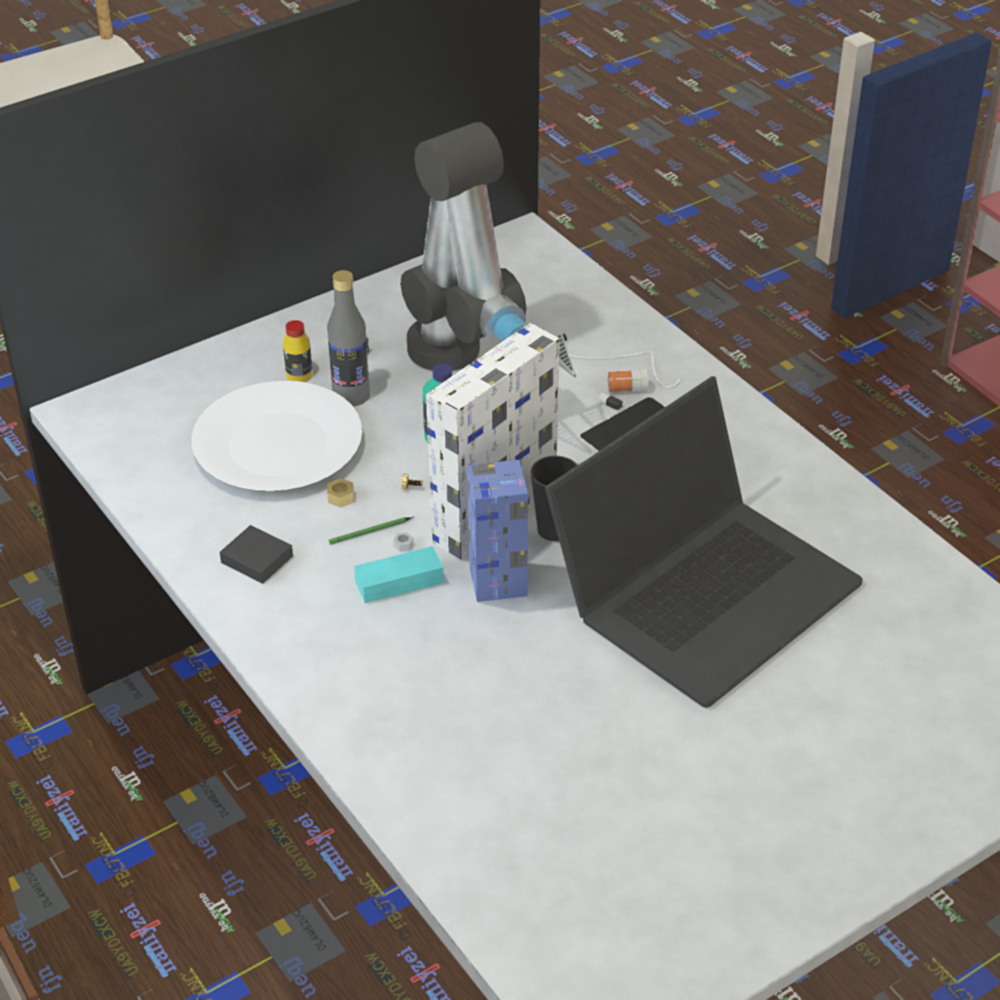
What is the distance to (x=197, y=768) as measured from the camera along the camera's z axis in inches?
131.25

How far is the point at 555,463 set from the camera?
9.061 feet

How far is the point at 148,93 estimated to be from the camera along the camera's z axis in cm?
281.9

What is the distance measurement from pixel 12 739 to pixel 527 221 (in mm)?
1299

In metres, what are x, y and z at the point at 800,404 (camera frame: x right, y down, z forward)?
(0.642, -0.204, 4.071)

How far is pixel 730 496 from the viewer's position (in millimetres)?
2810

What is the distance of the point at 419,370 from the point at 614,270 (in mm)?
1445

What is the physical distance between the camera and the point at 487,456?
2685 mm

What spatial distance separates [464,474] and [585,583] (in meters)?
0.227

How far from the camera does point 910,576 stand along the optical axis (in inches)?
107.49

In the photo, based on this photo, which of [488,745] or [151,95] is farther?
[151,95]

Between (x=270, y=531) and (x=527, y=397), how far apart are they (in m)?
0.437

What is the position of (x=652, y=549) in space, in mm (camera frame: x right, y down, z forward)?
(218, 71, 2720)

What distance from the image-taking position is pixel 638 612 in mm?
2661

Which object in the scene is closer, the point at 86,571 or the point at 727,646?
the point at 727,646

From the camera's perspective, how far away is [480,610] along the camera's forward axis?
268.4 centimetres

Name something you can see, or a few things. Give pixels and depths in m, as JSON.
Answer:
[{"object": "plate", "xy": [276, 435], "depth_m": 2.963}]

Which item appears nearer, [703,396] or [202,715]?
[703,396]
